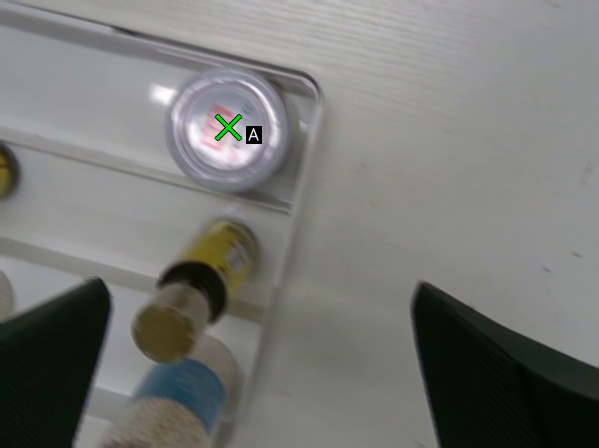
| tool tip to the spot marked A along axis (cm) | 11.8 |
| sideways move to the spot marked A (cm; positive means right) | -2.1 |
